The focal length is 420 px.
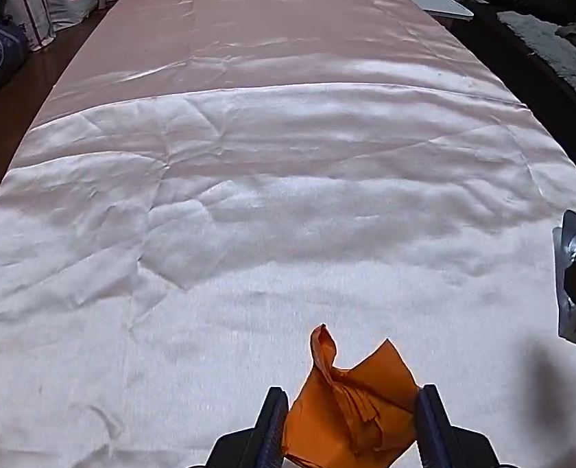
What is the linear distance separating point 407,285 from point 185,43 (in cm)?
41.4

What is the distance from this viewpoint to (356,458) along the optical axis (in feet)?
0.357

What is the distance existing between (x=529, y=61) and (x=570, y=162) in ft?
3.409

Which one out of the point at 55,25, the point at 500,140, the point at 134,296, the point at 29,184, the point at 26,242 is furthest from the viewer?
the point at 55,25

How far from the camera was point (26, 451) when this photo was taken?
0.171m

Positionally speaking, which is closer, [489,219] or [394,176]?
[489,219]

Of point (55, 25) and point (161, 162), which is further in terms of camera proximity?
point (55, 25)

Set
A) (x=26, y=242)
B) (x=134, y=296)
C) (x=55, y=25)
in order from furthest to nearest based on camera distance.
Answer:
(x=55, y=25)
(x=26, y=242)
(x=134, y=296)

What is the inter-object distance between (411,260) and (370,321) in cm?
5.3

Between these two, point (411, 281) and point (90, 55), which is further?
point (90, 55)

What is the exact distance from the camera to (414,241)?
0.266 metres

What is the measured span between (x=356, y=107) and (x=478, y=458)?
0.338m

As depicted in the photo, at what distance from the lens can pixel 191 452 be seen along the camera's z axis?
0.580 feet

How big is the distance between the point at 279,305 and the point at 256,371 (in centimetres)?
4.2

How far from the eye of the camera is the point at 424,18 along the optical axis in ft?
1.931

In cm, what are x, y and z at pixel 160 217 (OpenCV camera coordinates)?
(-8.7, -1.3, 27.9)

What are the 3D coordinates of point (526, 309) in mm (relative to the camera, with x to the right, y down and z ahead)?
(148, 44, 229)

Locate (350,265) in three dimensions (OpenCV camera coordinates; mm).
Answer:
(38, 19, 252)

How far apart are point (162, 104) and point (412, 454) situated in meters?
0.351

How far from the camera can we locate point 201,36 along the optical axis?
0.494 meters

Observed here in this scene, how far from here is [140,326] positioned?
22.3cm

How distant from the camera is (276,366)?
0.684ft

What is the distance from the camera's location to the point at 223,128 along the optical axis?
1.140 ft
